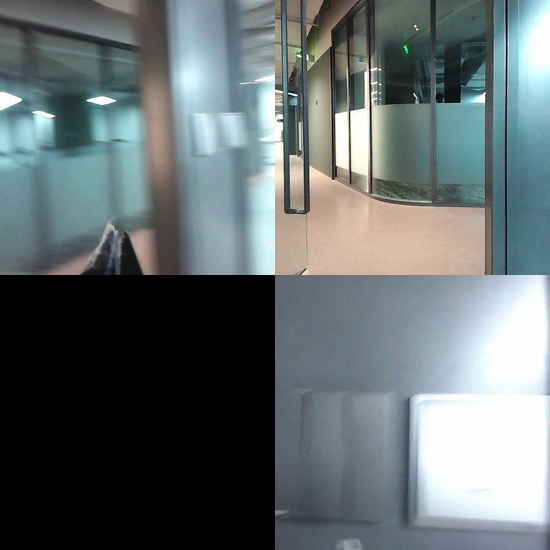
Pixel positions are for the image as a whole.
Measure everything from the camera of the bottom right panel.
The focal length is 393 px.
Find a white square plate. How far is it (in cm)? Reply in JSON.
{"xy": [481, 462], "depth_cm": 31.0}
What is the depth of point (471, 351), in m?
0.317
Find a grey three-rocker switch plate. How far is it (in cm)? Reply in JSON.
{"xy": [325, 455], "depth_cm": 31.2}
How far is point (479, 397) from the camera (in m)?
0.315
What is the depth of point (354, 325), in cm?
32.2
